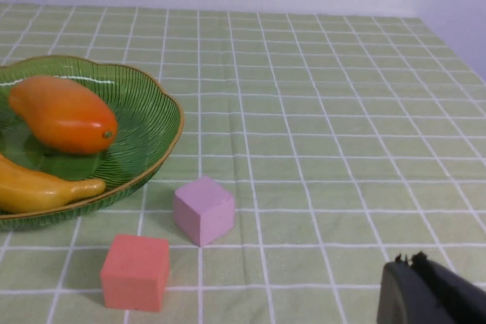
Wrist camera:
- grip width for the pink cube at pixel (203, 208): 5.1 cm
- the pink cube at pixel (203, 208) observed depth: 33.8 cm
